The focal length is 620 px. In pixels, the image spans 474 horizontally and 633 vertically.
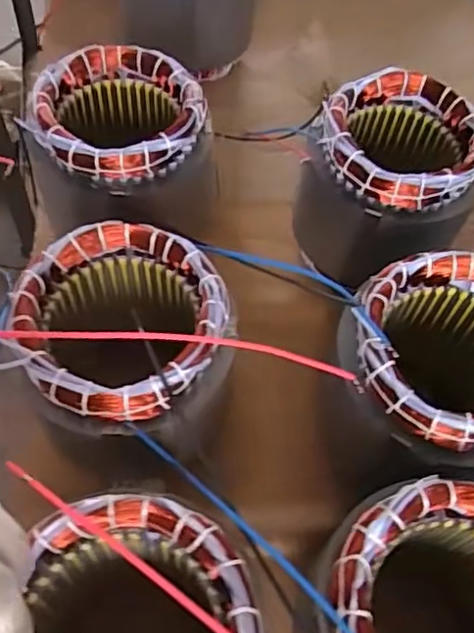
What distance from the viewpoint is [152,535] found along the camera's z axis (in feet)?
1.165

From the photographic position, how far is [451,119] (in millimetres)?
547

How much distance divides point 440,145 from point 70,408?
401mm

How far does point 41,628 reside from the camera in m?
0.446

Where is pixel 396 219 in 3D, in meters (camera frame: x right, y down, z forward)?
(0.131, -0.079, 0.502)

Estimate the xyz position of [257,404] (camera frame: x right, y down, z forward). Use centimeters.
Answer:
(1.7, 7.1, 50.5)

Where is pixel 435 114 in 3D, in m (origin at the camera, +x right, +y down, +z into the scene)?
(0.182, -0.185, 0.555)

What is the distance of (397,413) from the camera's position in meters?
0.392

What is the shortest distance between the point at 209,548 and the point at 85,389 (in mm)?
118

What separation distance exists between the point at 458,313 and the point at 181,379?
0.735ft

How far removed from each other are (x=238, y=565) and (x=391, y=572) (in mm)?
179

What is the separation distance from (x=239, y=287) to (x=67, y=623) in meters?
0.322

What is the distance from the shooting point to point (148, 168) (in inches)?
19.19

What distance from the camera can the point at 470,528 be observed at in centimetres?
36.5

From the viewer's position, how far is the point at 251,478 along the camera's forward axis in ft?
1.610

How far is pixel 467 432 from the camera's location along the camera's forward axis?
0.371 meters

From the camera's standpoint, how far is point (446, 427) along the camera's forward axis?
1.227ft
